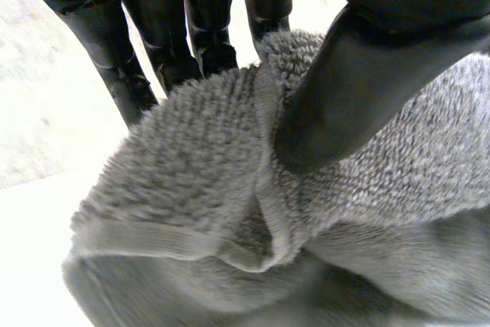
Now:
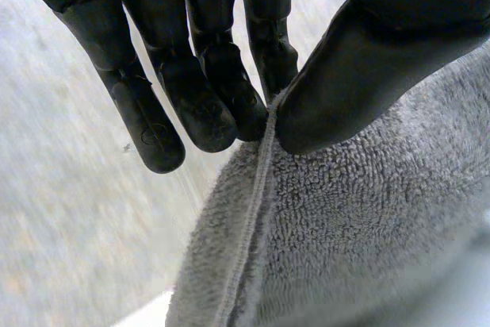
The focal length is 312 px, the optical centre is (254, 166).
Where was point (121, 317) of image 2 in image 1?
[66, 171]
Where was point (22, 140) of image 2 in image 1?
out of view
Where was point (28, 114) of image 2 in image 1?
out of view
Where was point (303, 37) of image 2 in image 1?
out of view
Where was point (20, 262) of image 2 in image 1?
out of view
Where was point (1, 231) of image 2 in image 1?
out of view
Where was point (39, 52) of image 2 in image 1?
out of view
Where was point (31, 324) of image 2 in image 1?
out of view
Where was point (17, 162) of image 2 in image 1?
out of view
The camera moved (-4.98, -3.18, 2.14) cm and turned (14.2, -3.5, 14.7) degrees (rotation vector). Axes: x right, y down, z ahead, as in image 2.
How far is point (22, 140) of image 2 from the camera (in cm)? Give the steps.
In image 1: out of view, so can't triangulate
Depth ~ 49.1 cm
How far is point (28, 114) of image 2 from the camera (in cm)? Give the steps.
In image 1: out of view, so can't triangulate
Depth ~ 49.8 cm
